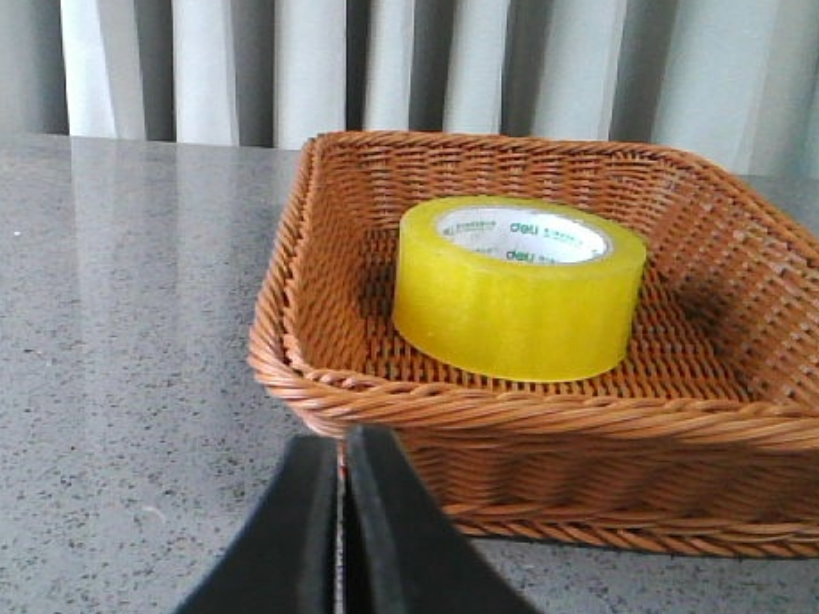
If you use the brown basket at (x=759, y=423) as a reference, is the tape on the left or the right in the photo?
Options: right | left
left
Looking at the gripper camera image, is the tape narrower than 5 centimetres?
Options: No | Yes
No
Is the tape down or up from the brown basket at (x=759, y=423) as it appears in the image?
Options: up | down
up
